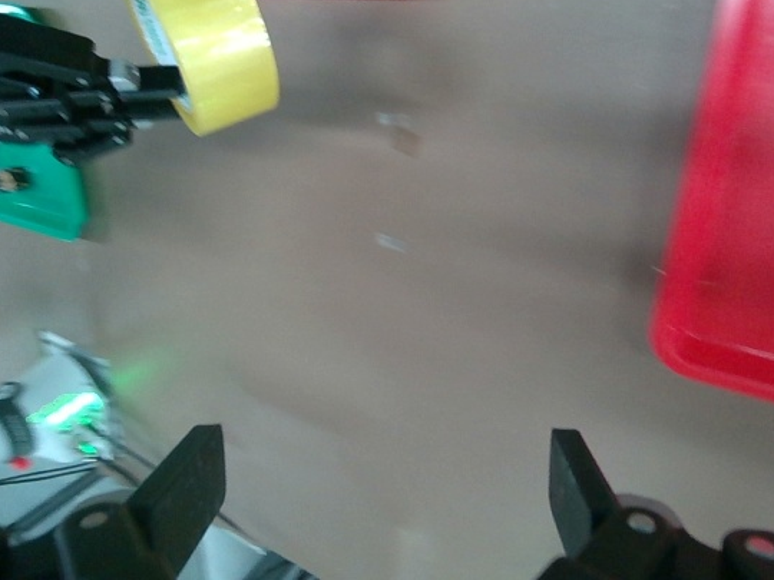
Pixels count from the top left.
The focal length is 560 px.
- I need the distance from the fingertips to the tray located at [771, 304].
a) 0.603 meters b) 1.419 meters c) 0.925 meters d) 0.393 meters
- d) 0.393 meters
- How much should the end effector move right or left, up or down, and forward or back to get to the tape located at [194, 10]?
a) left by 0.141 meters / down by 0.185 meters / forward by 0.221 meters b) left by 0.141 meters / up by 0.185 meters / forward by 0.221 meters c) right by 0.141 meters / down by 0.185 meters / forward by 0.221 meters d) right by 0.141 meters / up by 0.185 meters / forward by 0.221 meters
- b) left by 0.141 meters / up by 0.185 meters / forward by 0.221 meters
